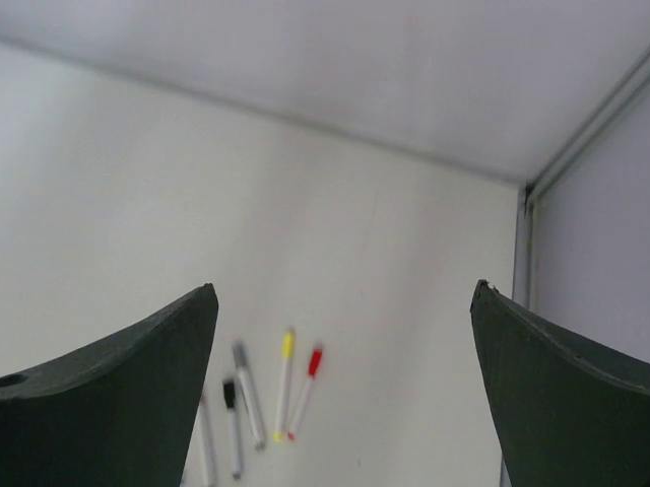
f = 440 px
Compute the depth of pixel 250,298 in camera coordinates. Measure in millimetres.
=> Approximately 572 millimetres.
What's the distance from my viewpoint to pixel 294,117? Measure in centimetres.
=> Roughly 71.2 centimetres.
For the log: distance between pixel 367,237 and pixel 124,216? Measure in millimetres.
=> ~334 millimetres
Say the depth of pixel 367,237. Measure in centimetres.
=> It's 62.8 centimetres away.
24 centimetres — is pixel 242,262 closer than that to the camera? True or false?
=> False
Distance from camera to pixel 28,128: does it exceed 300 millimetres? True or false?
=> True
